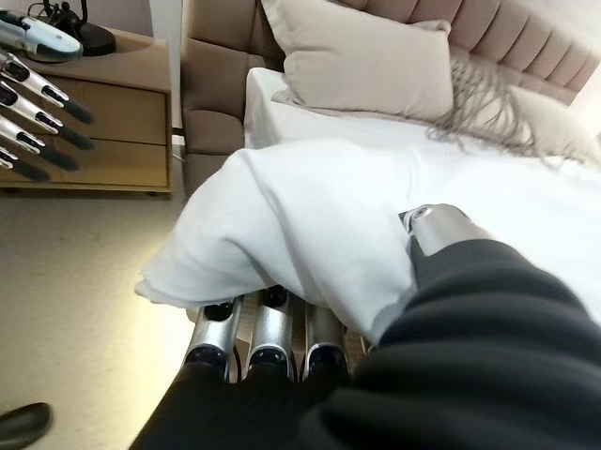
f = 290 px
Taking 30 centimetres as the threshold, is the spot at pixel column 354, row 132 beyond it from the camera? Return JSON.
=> {"answer": true}
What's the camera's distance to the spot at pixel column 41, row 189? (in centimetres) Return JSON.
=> {"answer_cm": 75.0}
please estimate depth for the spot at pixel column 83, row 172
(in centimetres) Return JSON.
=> {"answer_cm": 73.1}
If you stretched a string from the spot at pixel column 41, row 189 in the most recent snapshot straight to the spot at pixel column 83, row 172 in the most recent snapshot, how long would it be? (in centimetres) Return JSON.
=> {"answer_cm": 13.7}
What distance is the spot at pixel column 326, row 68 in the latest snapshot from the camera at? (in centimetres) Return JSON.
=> {"answer_cm": 76.7}
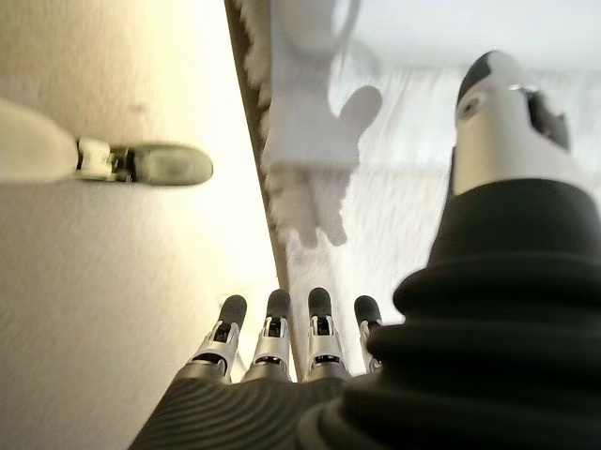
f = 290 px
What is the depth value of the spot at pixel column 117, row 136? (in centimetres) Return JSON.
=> {"answer_cm": 37.5}
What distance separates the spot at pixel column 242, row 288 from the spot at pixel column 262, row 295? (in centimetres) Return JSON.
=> {"answer_cm": 3.7}
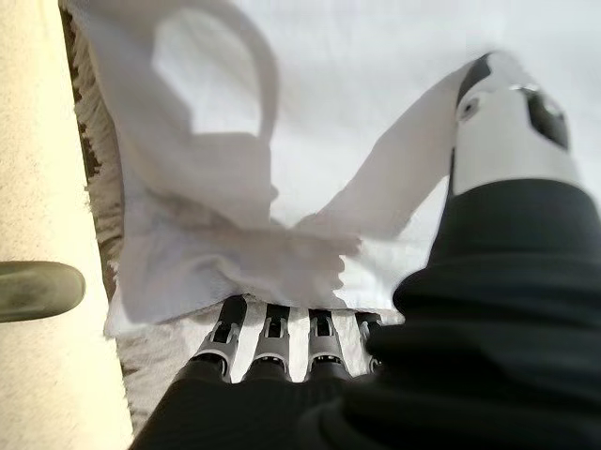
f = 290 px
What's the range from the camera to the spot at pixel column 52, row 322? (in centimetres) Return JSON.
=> {"answer_cm": 31.0}
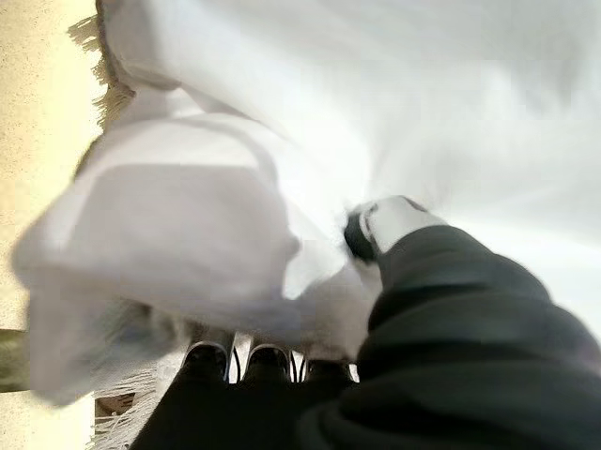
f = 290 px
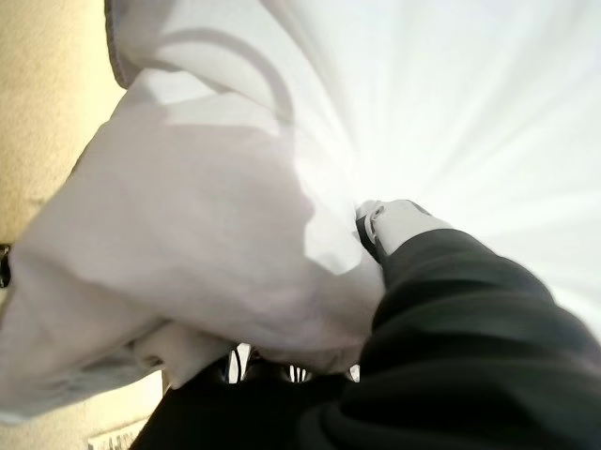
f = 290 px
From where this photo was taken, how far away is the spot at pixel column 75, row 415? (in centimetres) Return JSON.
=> {"answer_cm": 35.9}
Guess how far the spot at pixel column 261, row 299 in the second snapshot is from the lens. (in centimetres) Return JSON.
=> {"answer_cm": 47.8}
